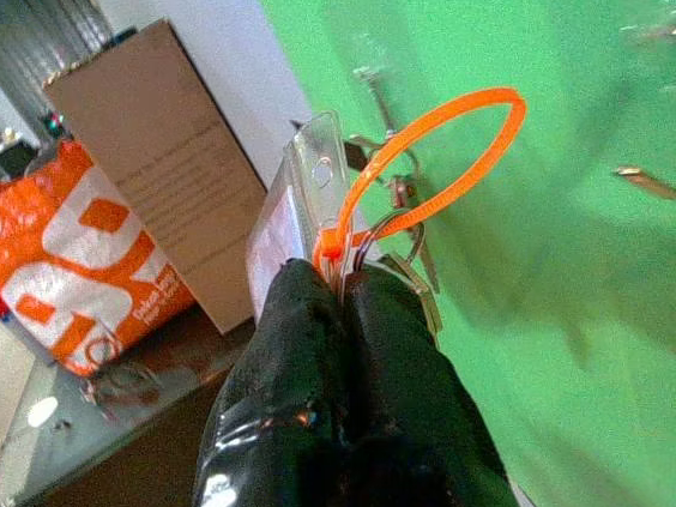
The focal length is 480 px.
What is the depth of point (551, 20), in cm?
8.4
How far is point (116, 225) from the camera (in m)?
0.718
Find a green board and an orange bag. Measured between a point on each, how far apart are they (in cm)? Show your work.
Green board: at (554, 255), depth ≈ 12.2 cm
Orange bag: at (70, 257), depth ≈ 72.1 cm
Offset in the image plane ≈ 40.2 cm
Depth offset = 72.1 − 12.2 = 59.9 cm
Distance = √(offset in the image plane² + depth offset²) = √(40.2² + 59.9²) = 72.1 cm
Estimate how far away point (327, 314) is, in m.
0.075
